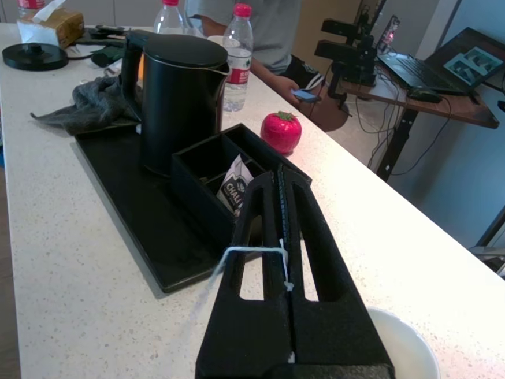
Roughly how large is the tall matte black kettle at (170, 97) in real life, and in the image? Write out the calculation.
True size ≈ 20.9 cm
Edges: (160, 173), (179, 34)
Apparent size = sqrt((179 - 160)^2 + (173 - 34)^2) = 140 px
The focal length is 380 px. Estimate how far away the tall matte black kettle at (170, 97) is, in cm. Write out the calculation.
Depth = focal length * true size / apparent size = 380 * 20.9 / 140 = 56.7 cm
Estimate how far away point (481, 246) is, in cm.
157.1
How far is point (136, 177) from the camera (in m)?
0.58
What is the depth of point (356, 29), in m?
1.54
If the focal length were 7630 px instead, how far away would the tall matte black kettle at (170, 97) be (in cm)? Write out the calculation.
Depth = focal length * true size / apparent size = 7630 * 20.9 / 140 = 1139.0 cm
